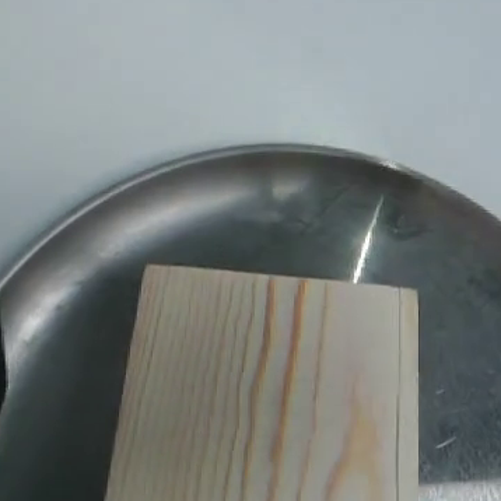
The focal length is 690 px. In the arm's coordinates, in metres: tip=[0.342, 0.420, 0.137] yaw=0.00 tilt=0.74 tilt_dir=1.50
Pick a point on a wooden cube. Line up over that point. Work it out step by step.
Wooden cube: at (273, 343)
Spot straight below the gripper: (262, 407)
Gap right in the image ≈ 0.003 m
Gap up in the image ≈ 0.017 m
Image right, in the arm's axes = (cos(yaw), sin(yaw)) = (cos(0.00), sin(0.00)) = (1.000, 0.000)
Image up, in the arm's axes = (-sin(yaw), cos(yaw)) = (0.000, 1.000)
Move = gap right · image right + gap up · image up = 0.003 · (1.000, 0.000) + 0.017 · (0.000, 1.000) = (0.003, 0.017) m
New position = tip + move = (0.342, 0.420) + (0.003, 0.017) = (0.345, 0.437) m
Distance to move = √(0.003² + 0.017²) = 0.017 m
Lined up before moving (within 0.02 m)? 0.017 < 0.02, so yes
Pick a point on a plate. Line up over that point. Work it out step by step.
Plate: at (251, 182)
Spot straight below the gripper: (262, 407)
Gap right in the image ≈ -0.001 m
Gap up in the image ≈ 0.097 m
Image right, in the arm's axes = (cos(yaw), sin(yaw)) = (cos(0.00), sin(0.00)) = (1.000, 0.000)
Image up, in the arm's axes = (-sin(yaw), cos(yaw)) = (0.000, 1.000)
Move = gap right · image right + gap up · image up = -0.001 · (1.000, 0.000) + 0.097 · (0.000, 1.000) = (-0.001, 0.097) m
New position = tip + move = (0.342, 0.420) + (-0.001, 0.097) = (0.341, 0.517) m
Distance to move = √((-0.001)² + 0.097²) = 0.097 m
Lined up before moving (within 0.02 m)? 0.097 ≥ 0.02, so no
